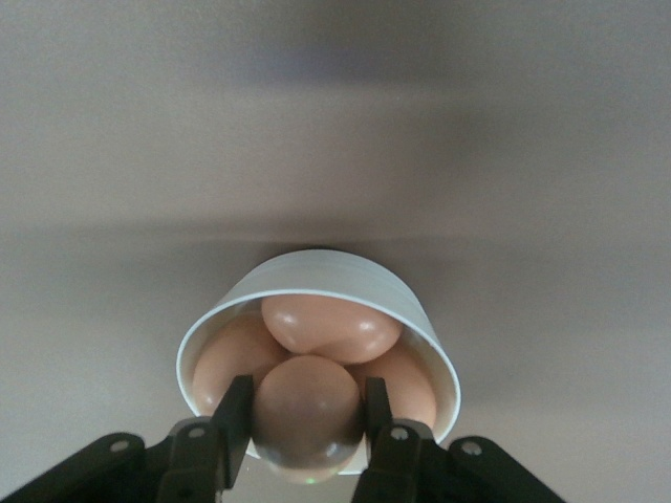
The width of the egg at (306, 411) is 3.7 centimetres.
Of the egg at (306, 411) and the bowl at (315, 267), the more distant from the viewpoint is the bowl.
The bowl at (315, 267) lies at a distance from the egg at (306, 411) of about 5.2 centimetres.
